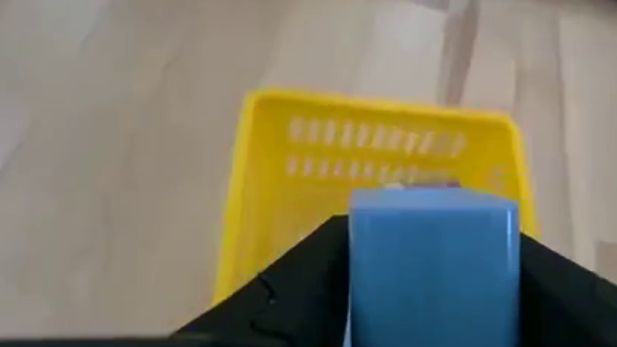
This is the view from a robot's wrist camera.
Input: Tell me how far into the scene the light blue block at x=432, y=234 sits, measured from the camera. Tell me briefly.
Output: 7.7 cm from the camera.
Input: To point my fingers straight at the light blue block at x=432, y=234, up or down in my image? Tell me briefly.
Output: Needs to go up.
